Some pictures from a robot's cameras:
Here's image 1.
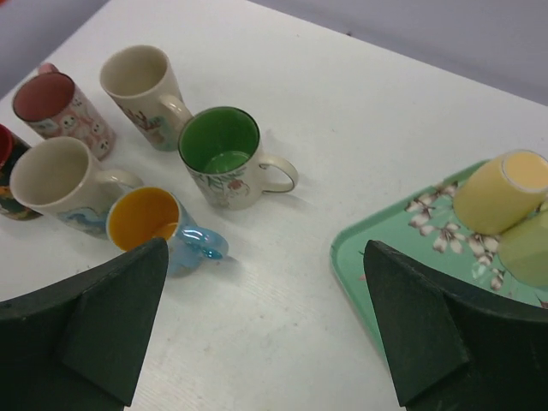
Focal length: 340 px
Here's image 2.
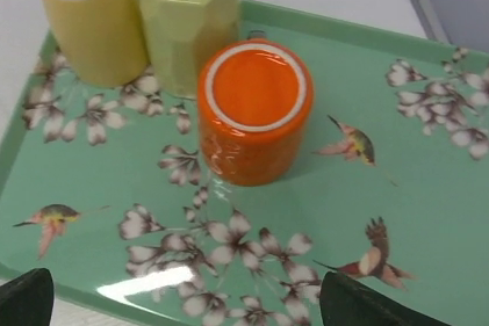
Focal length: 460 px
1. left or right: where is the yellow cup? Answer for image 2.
Left
